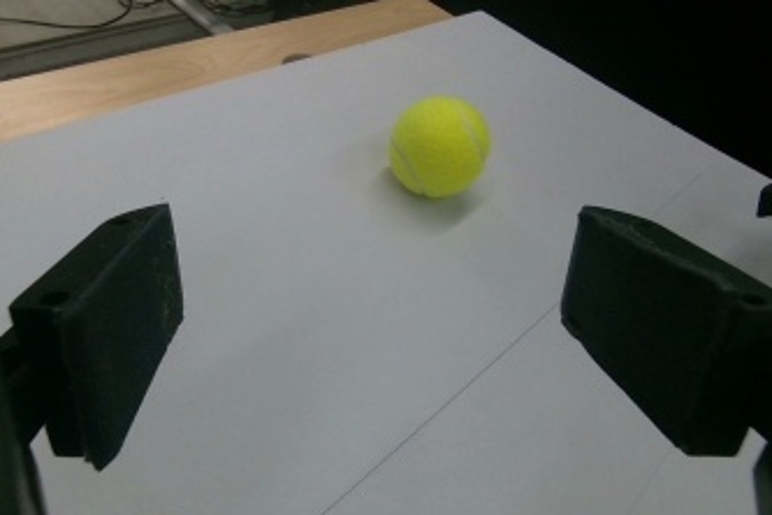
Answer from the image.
Does a 4.4 cm opening suffice to grasp the tennis ball across its width? Answer: No
I want to know how far the tennis ball is from the camera. Reply in plain English. Answer: The estimated depth of the tennis ball from the camera is 31.2 cm.
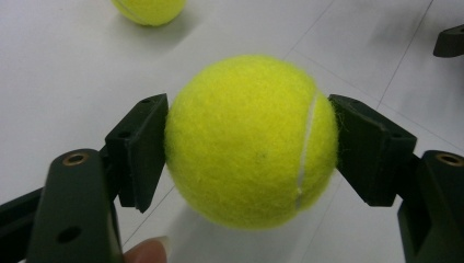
I want to know how far the tennis ball @ (252, 133) is from the camera. Reply in plain English. Answer: The estimated depth of the tennis ball @ (252, 133) from the camera is 6.0 cm.
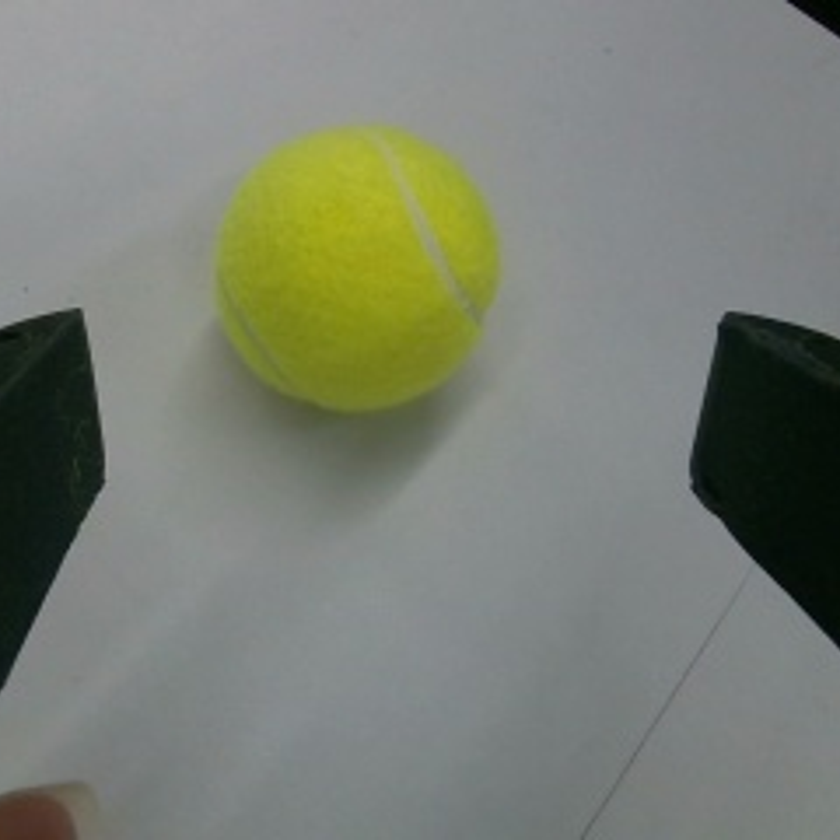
I want to know how far the tennis ball is from the camera. Reply in plain English. Answer: The estimated depth of the tennis ball from the camera is 15.5 cm.
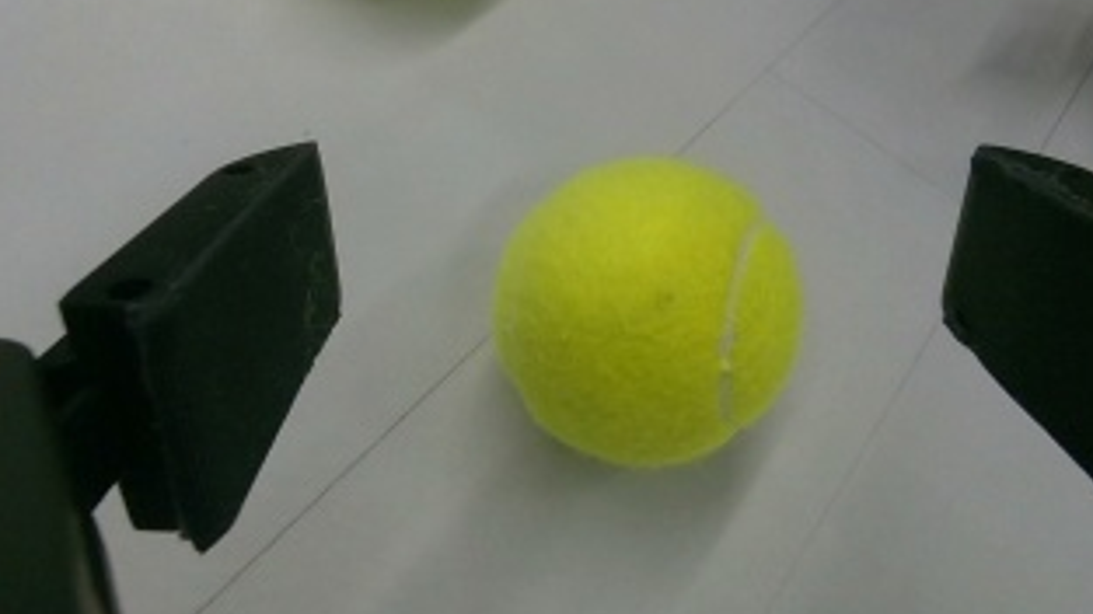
I want to know how far the tennis ball @ (647, 280) is from the camera. Reply in plain English. Answer: The estimated depth of the tennis ball @ (647, 280) from the camera is 13.9 cm.
